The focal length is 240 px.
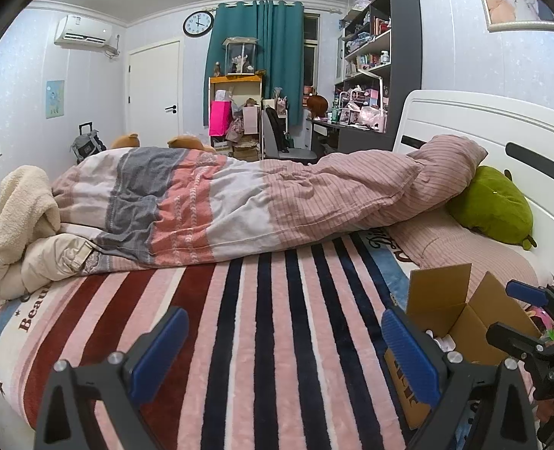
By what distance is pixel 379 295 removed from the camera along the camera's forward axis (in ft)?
1.517

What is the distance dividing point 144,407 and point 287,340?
0.874ft

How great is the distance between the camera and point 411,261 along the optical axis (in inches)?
22.24

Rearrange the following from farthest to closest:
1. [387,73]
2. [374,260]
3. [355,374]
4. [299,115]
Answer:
[299,115], [387,73], [374,260], [355,374]

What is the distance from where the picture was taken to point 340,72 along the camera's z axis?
7.260 ft

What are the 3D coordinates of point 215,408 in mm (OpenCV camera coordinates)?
(-89, 253, 243)

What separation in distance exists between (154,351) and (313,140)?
102.11 inches

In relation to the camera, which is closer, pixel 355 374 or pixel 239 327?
pixel 355 374

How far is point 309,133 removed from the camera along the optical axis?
2761mm

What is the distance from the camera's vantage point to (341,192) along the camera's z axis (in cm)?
58.1

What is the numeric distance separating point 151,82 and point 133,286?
10.350ft

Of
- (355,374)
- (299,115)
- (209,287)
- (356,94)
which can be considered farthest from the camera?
(299,115)

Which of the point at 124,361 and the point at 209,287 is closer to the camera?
the point at 124,361

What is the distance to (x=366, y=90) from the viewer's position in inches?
70.70

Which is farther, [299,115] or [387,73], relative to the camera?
[299,115]

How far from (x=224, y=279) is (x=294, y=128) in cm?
259.4

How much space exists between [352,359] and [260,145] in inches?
99.47

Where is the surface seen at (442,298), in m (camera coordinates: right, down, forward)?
(0.253, 0.108, 0.279)

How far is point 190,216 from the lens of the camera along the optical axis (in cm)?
55.0

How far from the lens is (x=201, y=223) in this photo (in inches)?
21.79

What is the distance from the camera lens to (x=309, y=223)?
22.15 inches

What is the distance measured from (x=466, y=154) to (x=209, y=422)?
0.865 m

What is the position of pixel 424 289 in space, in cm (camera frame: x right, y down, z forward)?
(20.8, 8.8, 27.5)
